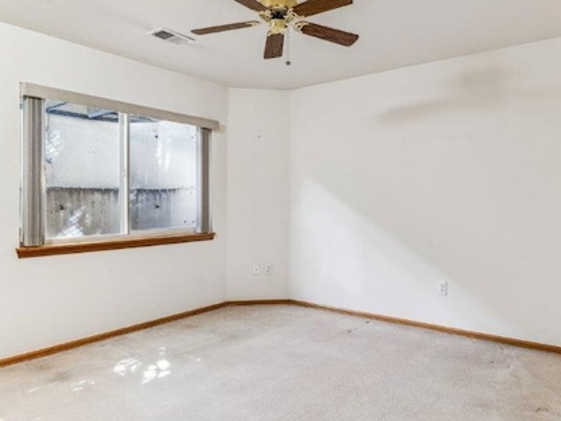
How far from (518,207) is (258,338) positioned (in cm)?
242

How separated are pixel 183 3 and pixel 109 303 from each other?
8.39 ft

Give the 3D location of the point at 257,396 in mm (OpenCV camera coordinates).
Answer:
(-136, 1119, 2679)

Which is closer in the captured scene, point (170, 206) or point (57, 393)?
point (57, 393)

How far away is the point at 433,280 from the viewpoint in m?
4.02

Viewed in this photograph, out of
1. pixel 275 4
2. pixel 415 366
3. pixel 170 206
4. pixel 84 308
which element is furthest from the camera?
pixel 170 206

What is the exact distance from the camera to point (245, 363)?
126 inches

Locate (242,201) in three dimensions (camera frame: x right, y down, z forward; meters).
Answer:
(-0.42, -0.11, 5.00)

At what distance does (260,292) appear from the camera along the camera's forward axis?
5.04 metres

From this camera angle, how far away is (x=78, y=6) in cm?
291

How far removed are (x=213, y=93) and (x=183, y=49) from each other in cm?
110

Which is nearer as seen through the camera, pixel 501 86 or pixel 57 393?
pixel 57 393

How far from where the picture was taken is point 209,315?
4555 millimetres

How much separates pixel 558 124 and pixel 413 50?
50.5 inches

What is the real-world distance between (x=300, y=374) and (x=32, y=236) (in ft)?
7.34

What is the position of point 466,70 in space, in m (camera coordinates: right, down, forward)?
(1.63, -1.23, 3.80)

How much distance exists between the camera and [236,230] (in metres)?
4.99

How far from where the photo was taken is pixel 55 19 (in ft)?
10.3

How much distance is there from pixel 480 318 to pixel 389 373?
1.24 metres

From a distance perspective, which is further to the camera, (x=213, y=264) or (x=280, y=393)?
(x=213, y=264)

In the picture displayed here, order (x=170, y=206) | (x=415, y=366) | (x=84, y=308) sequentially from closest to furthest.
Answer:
(x=415, y=366) < (x=84, y=308) < (x=170, y=206)

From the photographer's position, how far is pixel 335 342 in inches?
145

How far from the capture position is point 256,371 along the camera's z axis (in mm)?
3053
